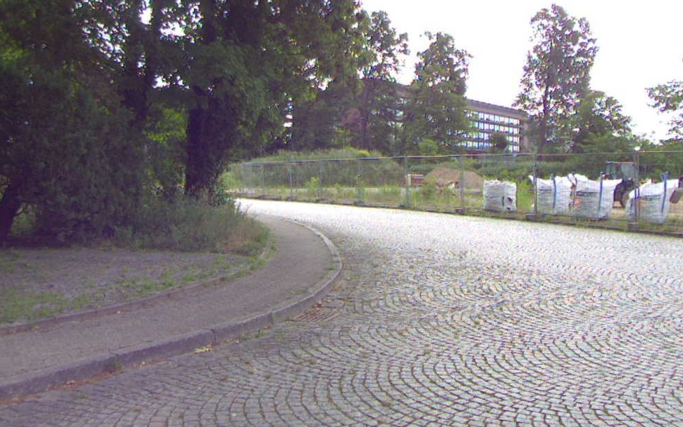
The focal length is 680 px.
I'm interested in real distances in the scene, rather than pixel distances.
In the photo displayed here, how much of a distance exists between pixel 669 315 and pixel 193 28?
1769 cm

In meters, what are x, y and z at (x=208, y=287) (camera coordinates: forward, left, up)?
(8.56, 1.69, -0.89)

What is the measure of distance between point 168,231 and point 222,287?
4.24m

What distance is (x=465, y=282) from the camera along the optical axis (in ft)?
32.1

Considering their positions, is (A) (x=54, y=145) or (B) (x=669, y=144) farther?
(B) (x=669, y=144)

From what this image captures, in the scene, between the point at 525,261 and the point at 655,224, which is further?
the point at 655,224

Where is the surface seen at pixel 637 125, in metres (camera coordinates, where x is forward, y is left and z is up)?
(80.40, -33.58, 9.79)

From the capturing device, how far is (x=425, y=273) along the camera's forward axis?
10.7m

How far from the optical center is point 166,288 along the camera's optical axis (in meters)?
8.17

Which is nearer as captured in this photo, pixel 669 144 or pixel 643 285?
pixel 643 285

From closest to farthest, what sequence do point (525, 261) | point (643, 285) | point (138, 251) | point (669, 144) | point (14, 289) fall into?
point (14, 289)
point (643, 285)
point (138, 251)
point (525, 261)
point (669, 144)

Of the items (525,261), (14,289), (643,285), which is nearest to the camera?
(14,289)

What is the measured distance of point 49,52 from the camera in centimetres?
1299

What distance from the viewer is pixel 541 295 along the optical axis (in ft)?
28.6

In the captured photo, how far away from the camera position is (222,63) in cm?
1455

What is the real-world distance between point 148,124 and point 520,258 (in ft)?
37.7

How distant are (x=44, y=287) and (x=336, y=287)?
388 cm

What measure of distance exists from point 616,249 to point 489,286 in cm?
498

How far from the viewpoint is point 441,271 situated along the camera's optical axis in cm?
1064

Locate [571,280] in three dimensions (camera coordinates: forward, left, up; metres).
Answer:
(9.91, -3.20, -0.89)

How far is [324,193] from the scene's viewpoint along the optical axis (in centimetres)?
3299

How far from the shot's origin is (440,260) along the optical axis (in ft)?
38.8

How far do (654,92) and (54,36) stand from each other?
79202mm
